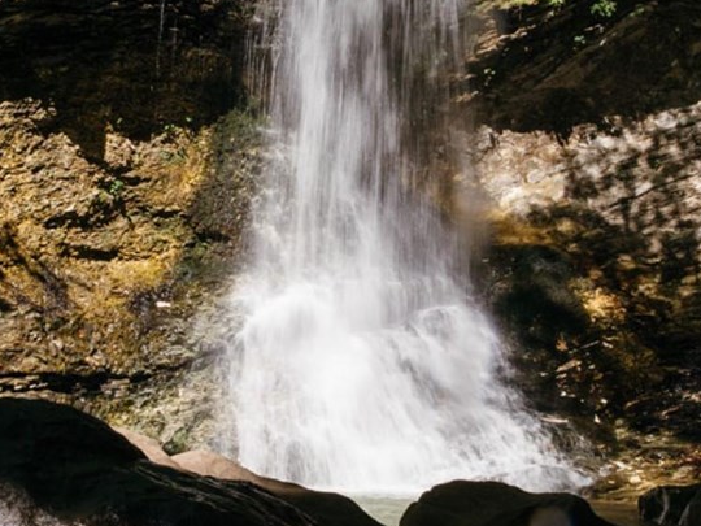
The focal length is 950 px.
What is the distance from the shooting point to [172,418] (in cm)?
765

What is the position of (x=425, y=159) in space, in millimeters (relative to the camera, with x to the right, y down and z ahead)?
(716, -1014, 9222)

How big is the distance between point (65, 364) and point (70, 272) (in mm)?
860

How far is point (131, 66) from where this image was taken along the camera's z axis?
8.25m

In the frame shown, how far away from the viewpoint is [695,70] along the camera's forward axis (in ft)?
27.4

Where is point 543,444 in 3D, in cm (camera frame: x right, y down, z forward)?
(153, 144, 774)

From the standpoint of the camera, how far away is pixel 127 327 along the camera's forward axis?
7904 mm

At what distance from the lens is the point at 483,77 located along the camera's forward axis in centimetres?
905

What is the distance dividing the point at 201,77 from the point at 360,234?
210 centimetres

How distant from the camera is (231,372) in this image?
312 inches

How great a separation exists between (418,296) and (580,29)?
2853 millimetres

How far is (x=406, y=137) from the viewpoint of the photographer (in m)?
9.24

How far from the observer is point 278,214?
8.92m

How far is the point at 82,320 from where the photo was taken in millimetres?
7775

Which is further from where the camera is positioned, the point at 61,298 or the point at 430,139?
the point at 430,139

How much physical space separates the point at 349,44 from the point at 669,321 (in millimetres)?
3870

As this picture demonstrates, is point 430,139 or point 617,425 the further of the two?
point 430,139

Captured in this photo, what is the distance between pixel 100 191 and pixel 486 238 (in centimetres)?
354

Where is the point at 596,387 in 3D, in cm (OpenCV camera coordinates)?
(202, 102, 800)

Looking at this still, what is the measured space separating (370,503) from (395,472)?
842 millimetres
